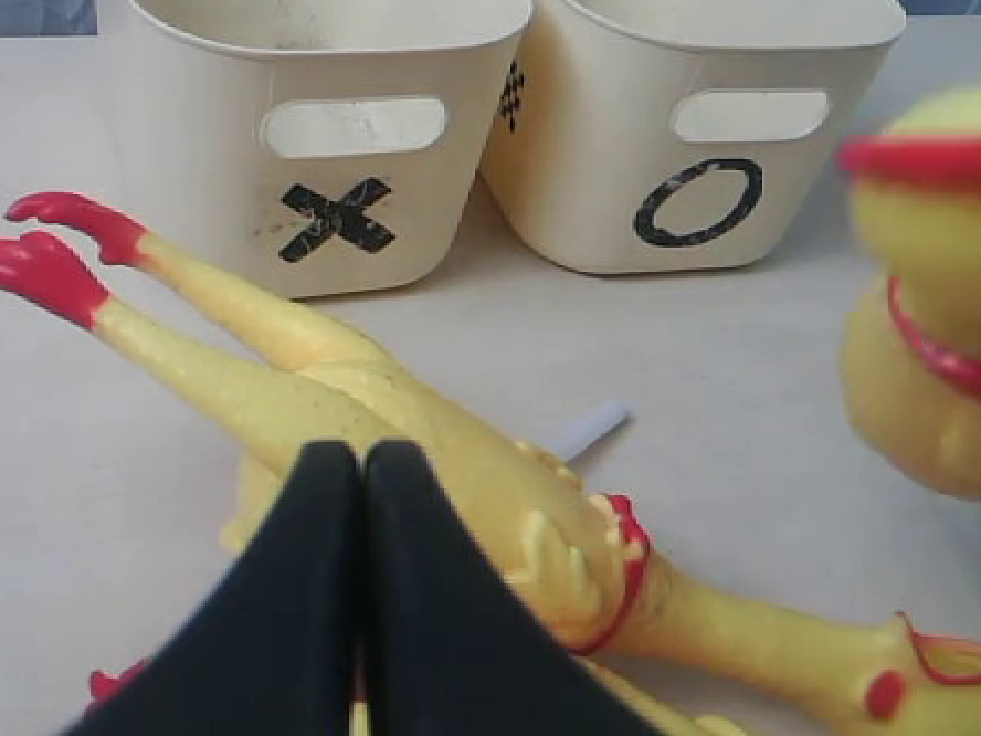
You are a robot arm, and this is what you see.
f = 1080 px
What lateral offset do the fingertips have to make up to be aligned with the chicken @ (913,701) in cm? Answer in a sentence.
The sideways correction needed to align the end effector with the chicken @ (913,701) is 17.3 centimetres right.
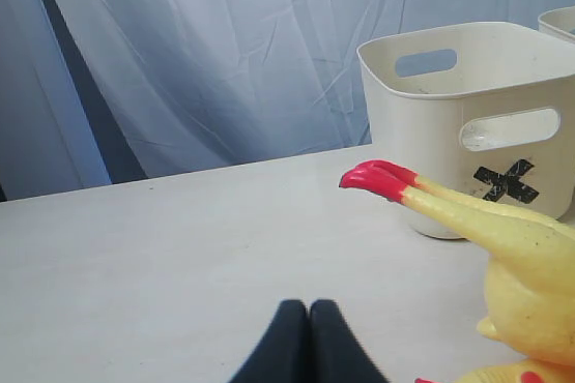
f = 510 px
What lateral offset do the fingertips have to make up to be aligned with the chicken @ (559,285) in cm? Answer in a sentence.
The sideways correction needed to align the end effector with the chicken @ (559,285) is 12.9 centimetres right.
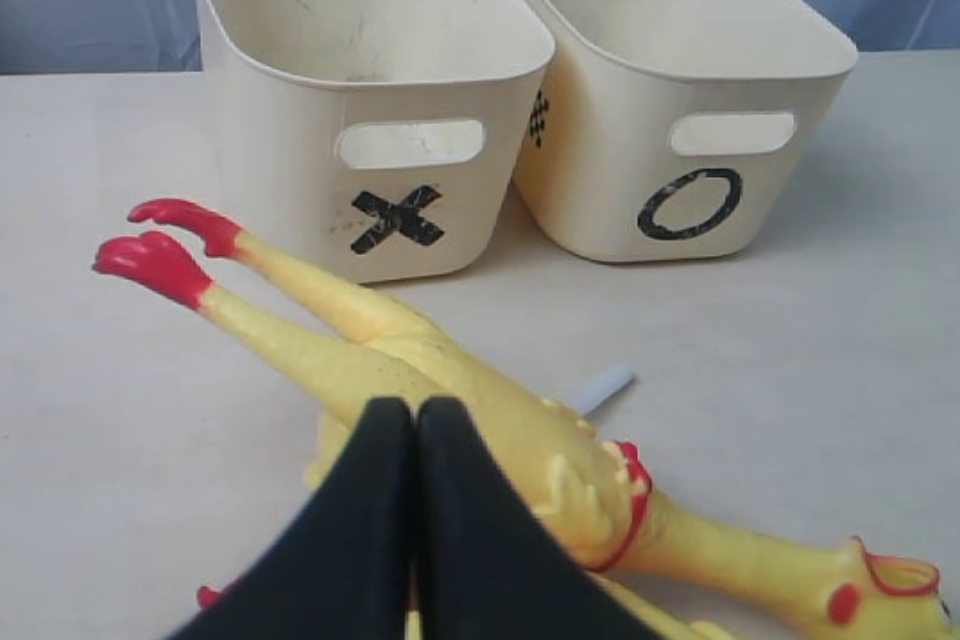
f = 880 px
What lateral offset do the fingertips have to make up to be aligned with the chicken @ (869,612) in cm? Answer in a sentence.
The sideways correction needed to align the end effector with the chicken @ (869,612) is 17.6 centimetres right.
